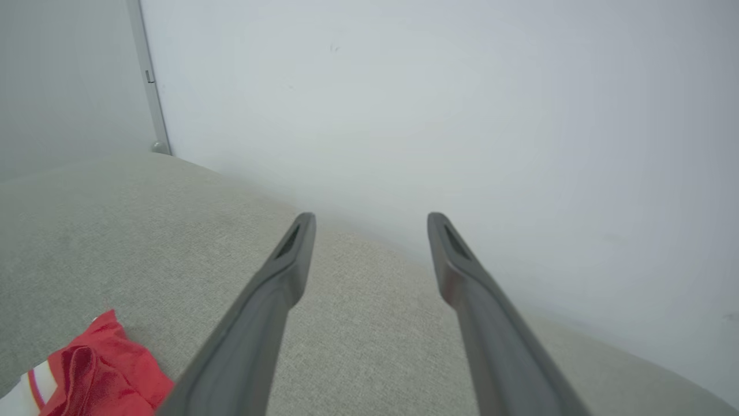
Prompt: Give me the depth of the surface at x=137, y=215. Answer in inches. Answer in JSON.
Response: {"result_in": 15.7}

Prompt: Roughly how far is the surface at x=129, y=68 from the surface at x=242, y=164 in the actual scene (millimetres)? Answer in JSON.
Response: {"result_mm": 440}

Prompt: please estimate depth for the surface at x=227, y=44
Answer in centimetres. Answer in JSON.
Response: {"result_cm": 67.0}

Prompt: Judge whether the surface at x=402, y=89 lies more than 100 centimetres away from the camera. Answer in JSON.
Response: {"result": false}

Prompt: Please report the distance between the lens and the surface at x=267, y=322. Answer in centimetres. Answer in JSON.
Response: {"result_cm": 6.9}

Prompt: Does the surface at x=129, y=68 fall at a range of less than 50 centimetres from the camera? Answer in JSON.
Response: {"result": false}

